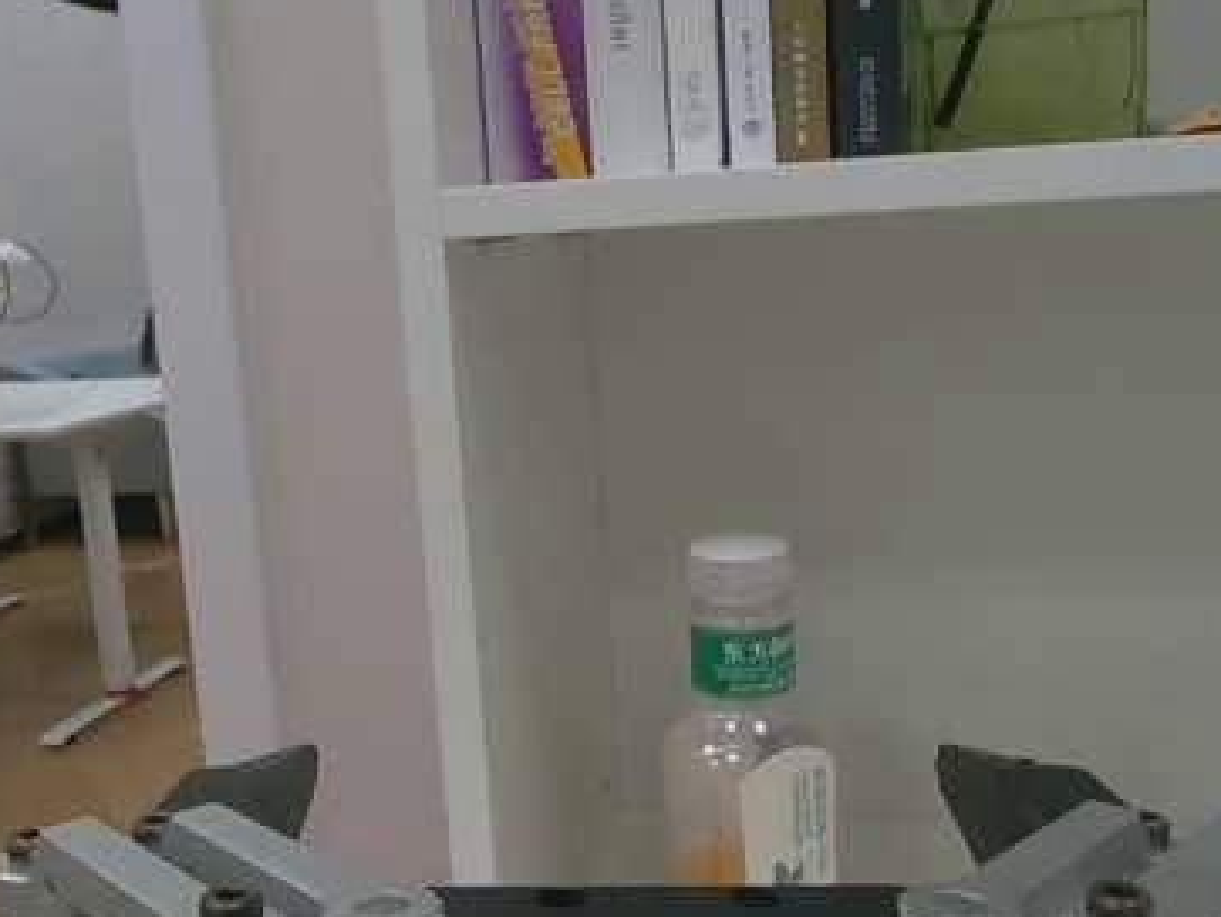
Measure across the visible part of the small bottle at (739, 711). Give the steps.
Physical size ≈ 4.1 cm
Edge pixels: (686, 711), (790, 711)
Apparent size = 790 - 686 = 104 px
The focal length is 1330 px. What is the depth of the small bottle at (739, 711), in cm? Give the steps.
Distance = focal length · physical size / apparent size = 1330 · 4.1 / 104 = 52.4 cm
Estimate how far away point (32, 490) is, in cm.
518.6
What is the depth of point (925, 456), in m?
0.692
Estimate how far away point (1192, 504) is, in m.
0.666
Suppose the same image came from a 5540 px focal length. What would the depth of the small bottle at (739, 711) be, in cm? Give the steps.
Distance = focal length · physical size / apparent size = 5540 · 4.1 / 104 = 218.4 cm
